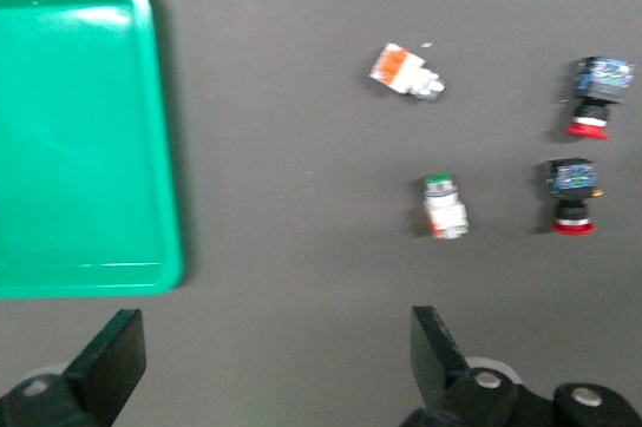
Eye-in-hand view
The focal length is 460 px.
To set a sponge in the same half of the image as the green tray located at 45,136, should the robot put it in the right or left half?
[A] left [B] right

A

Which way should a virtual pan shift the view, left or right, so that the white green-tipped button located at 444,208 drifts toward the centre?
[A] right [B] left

A

